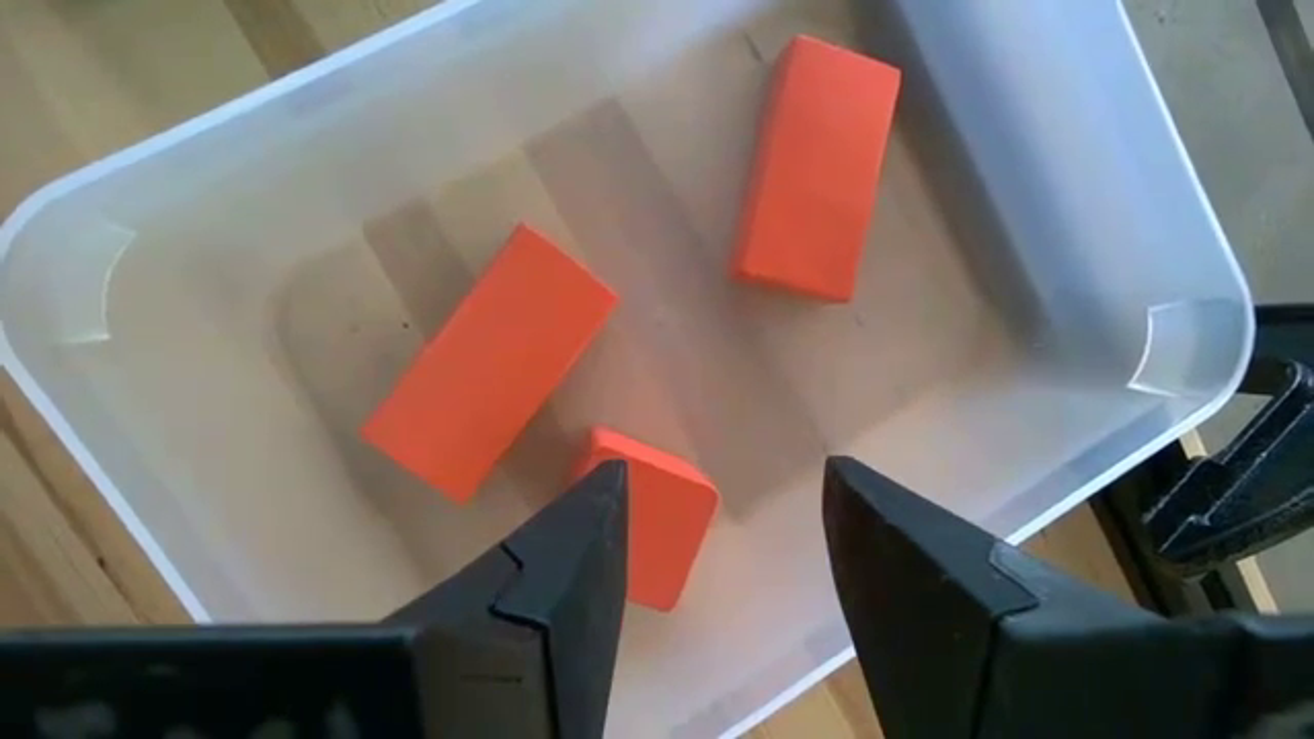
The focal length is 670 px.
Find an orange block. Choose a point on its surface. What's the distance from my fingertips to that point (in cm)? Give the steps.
Where the fingertips would meet: at (732, 484), depth ≈ 10.9 cm
Orange block: at (485, 372), depth ≈ 15.3 cm
Forward = object depth - fingertip depth = 15.3 - 10.9 = 4.4 cm
Right of the fingertips ≈ -5.2 cm
Down from the fingertips ≈ -1.8 cm
Straight-line distance = sqrt(forward^2 + right^2 + down^2) = sqrt(4.4^2 + (-5.2)^2 + (-1.8)^2) = 7.0 cm
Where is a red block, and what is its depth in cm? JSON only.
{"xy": [672, 493], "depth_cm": 15.6}
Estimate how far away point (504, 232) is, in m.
0.17
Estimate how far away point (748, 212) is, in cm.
17.0
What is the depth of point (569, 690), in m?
0.07
